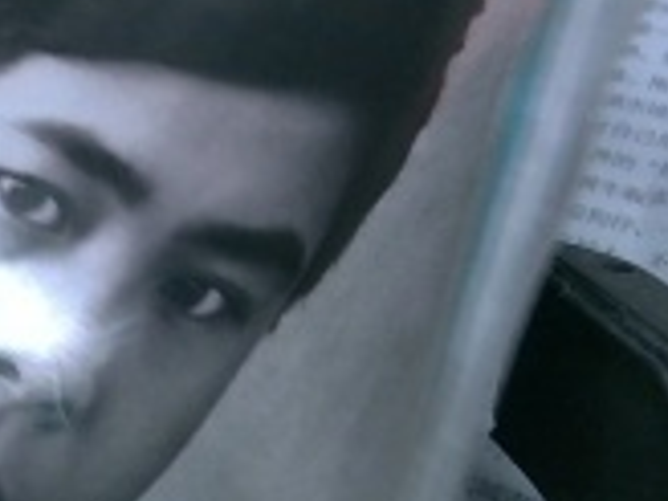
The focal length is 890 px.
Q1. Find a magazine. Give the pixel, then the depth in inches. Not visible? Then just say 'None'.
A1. (x=132, y=156), 5.4 inches

